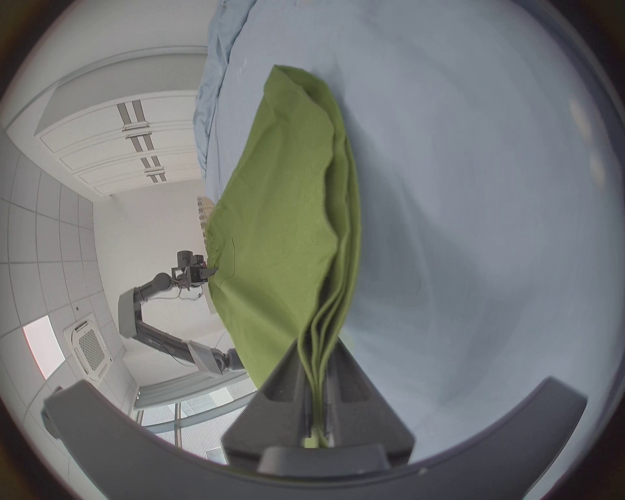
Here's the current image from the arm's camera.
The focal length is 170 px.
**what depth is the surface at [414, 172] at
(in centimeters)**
The camera is 6.6 centimeters from the surface at [414, 172].

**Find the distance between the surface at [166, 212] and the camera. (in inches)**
Looks like 82.3 inches.

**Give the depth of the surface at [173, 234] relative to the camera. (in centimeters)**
Maybe 232.8 centimeters.

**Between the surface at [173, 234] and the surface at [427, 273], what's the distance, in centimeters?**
Looks like 327.8 centimeters.

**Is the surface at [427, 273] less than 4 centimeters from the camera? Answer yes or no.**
No.

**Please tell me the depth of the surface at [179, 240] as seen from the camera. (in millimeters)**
Roughly 2433 millimeters.

